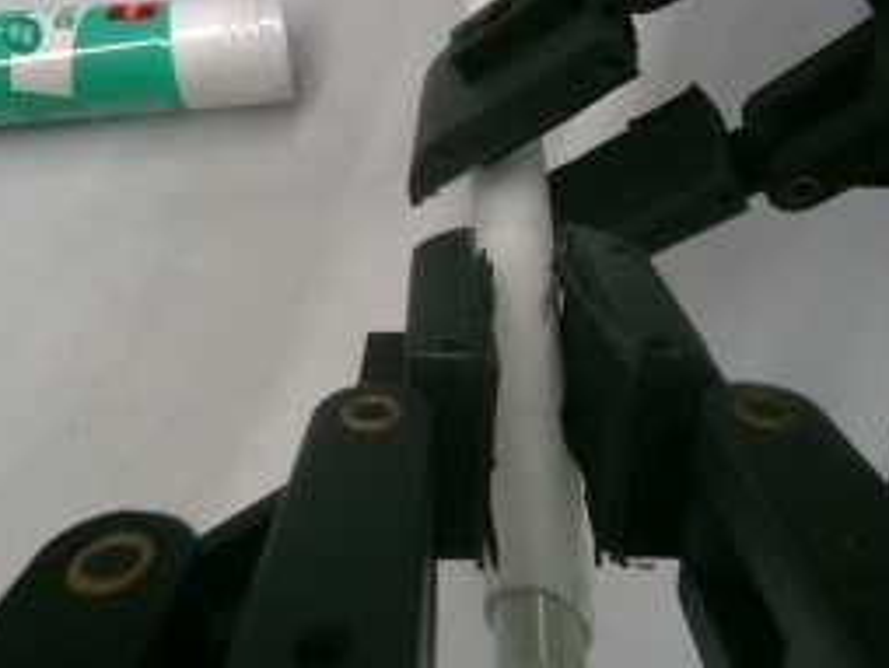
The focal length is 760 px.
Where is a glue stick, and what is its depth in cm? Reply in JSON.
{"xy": [138, 57], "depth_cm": 16.7}
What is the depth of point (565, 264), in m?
0.09
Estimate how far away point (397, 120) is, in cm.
19.6
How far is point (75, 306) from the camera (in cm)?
17.3
